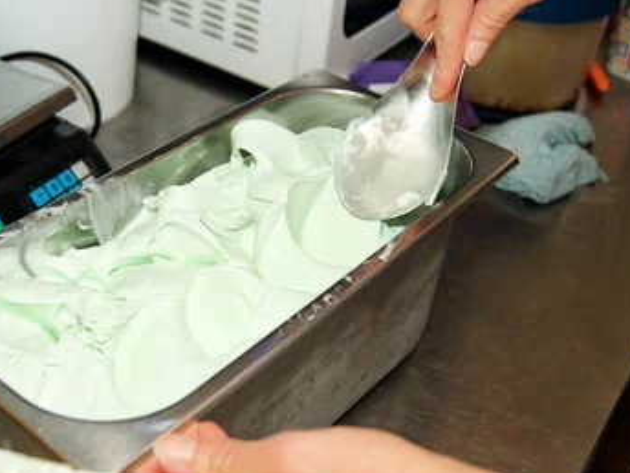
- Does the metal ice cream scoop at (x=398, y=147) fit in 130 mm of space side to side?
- Yep
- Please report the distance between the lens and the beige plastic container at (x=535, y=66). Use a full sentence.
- The beige plastic container at (x=535, y=66) has a depth from the camera of 996 mm.
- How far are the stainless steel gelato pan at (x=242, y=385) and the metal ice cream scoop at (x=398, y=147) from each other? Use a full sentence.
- The stainless steel gelato pan at (x=242, y=385) and the metal ice cream scoop at (x=398, y=147) are 210 mm apart.
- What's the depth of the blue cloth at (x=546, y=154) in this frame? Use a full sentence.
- From the viewpoint of this photo, the blue cloth at (x=546, y=154) is 971 mm away.
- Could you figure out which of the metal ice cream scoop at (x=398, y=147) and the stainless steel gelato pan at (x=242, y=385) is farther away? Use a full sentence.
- Out of the metal ice cream scoop at (x=398, y=147) and the stainless steel gelato pan at (x=242, y=385), the one further from the camera is the metal ice cream scoop.
